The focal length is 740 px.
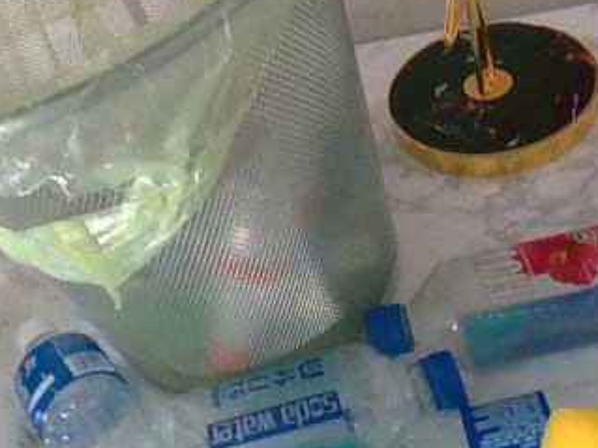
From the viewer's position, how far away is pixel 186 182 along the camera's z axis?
11.74 inches

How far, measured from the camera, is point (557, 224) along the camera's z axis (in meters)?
0.509

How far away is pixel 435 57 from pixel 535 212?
0.554ft

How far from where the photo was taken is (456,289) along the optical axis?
43.7 cm

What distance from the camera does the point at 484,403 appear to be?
0.398m

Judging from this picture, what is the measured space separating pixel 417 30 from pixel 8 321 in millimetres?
453

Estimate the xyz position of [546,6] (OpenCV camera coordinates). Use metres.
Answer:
(0.219, -0.195, 0.674)

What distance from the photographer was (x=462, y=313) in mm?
436

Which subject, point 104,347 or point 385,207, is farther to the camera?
point 104,347

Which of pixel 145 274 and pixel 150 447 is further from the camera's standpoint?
pixel 150 447

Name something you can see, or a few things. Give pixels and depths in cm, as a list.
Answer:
- bin (150, 119): 26.8 cm

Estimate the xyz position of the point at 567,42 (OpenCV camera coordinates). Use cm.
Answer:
(20.5, -14.1, 58.5)

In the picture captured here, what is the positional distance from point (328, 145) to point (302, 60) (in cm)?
5.5

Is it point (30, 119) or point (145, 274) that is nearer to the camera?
point (30, 119)

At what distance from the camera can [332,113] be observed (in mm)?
367

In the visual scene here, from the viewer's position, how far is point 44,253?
332 millimetres

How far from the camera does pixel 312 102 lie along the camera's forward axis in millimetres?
346

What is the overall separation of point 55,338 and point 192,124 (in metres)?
0.269
